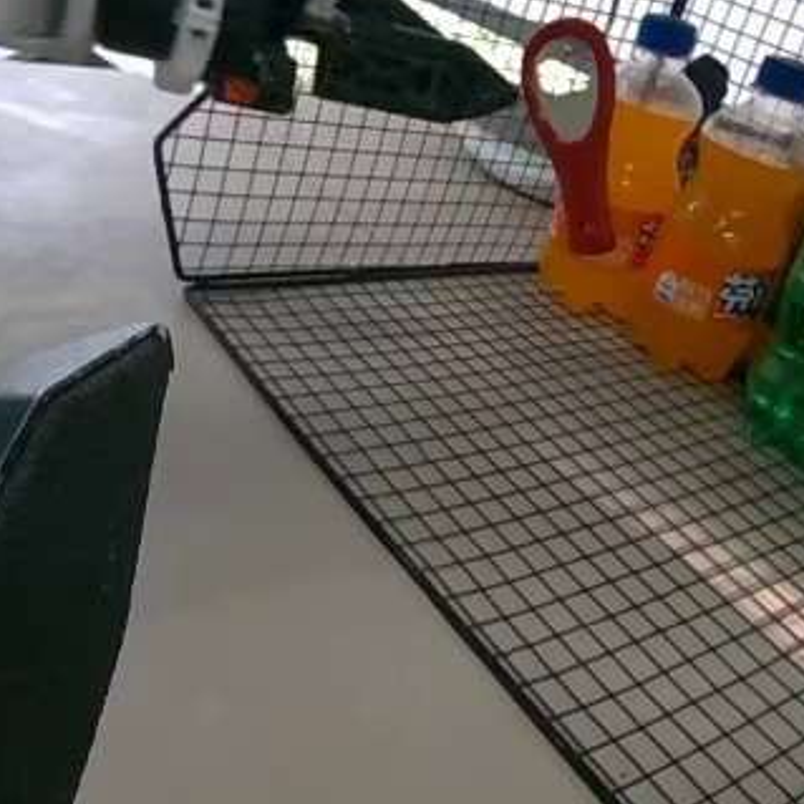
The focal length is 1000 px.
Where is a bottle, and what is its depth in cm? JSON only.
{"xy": [724, 243], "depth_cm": 45.2}
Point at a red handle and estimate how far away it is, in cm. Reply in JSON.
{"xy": [578, 160], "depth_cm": 39.0}
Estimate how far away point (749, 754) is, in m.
0.280
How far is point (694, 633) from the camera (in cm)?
32.2
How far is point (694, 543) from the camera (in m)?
0.369
